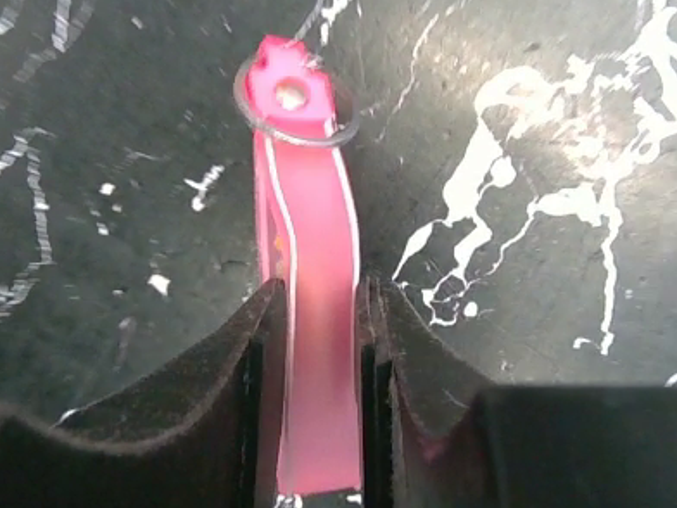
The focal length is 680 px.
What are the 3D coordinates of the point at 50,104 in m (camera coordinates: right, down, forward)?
(-0.091, -0.047, 0.214)

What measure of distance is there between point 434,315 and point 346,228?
0.074 meters

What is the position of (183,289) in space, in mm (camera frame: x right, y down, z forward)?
(-49, 11, 219)

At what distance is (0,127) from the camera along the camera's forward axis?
21.6 cm

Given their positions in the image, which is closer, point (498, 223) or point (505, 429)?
point (505, 429)

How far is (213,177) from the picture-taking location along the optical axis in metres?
0.212

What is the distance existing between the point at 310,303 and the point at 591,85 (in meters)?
0.114

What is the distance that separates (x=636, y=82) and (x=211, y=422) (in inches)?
6.84

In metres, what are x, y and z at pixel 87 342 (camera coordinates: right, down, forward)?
(-0.081, 0.029, 0.225)

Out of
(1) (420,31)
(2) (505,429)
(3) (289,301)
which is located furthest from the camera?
(1) (420,31)

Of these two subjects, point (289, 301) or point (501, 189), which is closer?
point (289, 301)

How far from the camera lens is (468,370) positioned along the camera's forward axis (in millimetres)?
93

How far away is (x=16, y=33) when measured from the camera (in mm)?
211

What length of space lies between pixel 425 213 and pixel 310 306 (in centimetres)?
7.5

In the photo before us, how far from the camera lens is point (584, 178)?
20.2cm

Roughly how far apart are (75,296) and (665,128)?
19.1cm

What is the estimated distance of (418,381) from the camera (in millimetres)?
88

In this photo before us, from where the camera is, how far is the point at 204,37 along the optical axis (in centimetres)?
20.6

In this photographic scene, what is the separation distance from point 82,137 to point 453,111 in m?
0.116

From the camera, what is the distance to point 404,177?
0.678ft

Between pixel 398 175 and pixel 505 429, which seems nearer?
pixel 505 429

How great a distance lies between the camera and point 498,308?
0.689 feet

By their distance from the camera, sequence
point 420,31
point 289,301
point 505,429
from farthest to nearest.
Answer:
point 420,31, point 289,301, point 505,429
